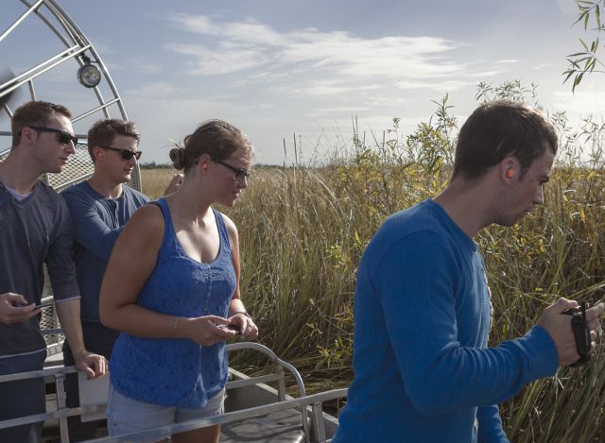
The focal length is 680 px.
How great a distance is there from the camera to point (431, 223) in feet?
4.57

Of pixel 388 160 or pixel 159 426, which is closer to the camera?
pixel 159 426

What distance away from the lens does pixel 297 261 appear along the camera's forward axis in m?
5.97

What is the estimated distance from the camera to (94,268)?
3.40 m

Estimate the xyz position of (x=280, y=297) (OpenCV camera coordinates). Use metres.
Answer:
(-0.19, 0.64, 5.72)

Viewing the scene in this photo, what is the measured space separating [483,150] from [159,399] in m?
1.42

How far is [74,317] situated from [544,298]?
101 inches

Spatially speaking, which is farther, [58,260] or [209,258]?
[58,260]

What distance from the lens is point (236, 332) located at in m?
2.42

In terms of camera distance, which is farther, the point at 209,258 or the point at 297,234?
the point at 297,234

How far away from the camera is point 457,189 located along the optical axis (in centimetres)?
151

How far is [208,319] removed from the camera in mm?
2250

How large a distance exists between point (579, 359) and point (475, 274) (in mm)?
274

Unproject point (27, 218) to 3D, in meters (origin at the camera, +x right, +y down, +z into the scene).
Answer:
(-1.22, -0.01, 2.99)

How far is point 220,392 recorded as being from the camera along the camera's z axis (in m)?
2.51

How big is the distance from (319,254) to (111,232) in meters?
2.93

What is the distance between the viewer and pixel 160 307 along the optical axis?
2.29 metres

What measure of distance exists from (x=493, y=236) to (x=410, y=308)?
300 cm

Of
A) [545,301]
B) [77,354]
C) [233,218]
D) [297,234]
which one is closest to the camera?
[77,354]

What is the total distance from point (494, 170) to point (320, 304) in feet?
13.9

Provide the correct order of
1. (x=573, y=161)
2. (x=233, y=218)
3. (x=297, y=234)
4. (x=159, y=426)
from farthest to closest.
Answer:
(x=233, y=218) > (x=297, y=234) > (x=573, y=161) > (x=159, y=426)

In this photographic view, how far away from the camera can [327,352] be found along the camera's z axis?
15.2 ft

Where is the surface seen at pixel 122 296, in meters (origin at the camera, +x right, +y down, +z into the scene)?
(-0.60, 0.25, 2.24)
